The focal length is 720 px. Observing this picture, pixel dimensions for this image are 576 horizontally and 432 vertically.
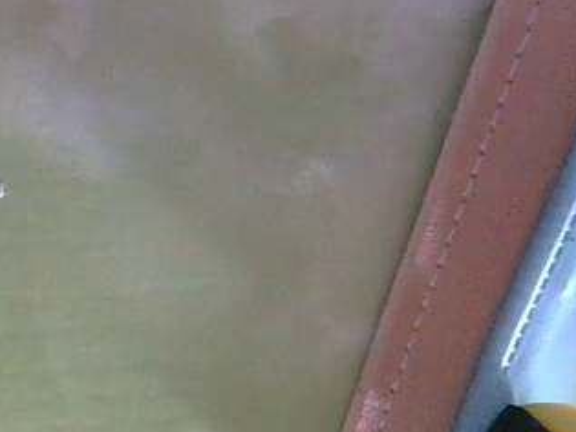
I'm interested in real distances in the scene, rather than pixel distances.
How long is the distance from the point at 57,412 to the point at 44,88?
1.62 inches

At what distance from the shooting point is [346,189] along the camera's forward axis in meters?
0.09

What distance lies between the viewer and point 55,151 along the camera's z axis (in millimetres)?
80

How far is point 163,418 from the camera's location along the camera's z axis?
9.3cm

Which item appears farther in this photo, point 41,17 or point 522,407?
point 522,407

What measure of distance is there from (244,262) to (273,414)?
0.02 meters

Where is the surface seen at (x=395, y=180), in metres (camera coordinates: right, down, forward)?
(0.013, -0.004, 0.090)

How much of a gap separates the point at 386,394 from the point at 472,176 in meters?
0.03

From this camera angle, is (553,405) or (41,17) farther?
(553,405)

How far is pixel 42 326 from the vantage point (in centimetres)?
8.6

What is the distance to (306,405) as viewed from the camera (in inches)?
3.81

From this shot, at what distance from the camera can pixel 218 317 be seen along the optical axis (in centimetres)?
9.0

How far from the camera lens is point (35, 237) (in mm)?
82

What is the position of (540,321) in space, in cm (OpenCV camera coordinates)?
(2.9, 1.2, 9.2)

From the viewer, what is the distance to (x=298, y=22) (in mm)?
82

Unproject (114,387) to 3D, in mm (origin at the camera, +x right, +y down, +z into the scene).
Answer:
(-22, 22, 90)

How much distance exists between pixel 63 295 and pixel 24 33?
0.103ft

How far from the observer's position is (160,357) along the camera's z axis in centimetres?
9.0

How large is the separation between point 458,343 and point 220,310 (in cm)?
3.0
